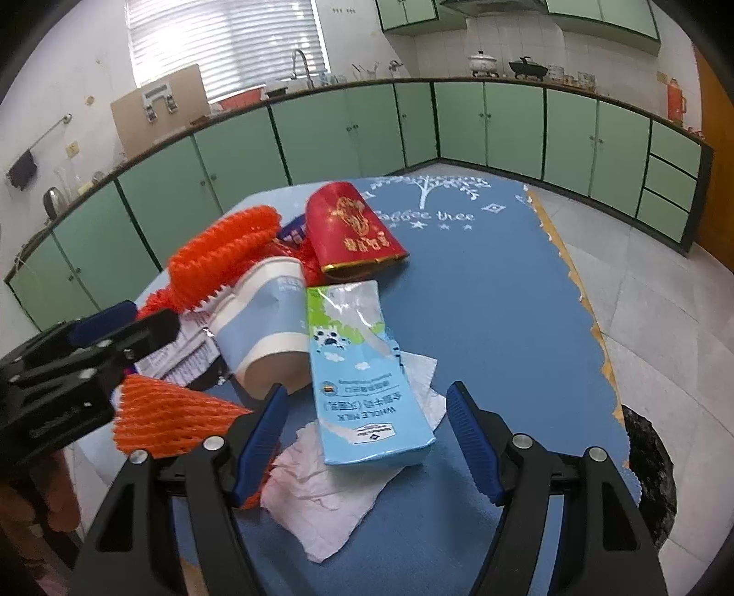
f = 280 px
Prompt: Is there a red cup in this image?
Response: Yes.

Prompt: Find a flattened blue milk carton and give the pixel. Answer n/a if you can't see it.
Response: (x=362, y=376)

Prompt: Give a pixel on the blue table cloth, and its distance along the optical axis in feet. Answer n/a if you can't see it.
Response: (x=481, y=298), 0.7 feet

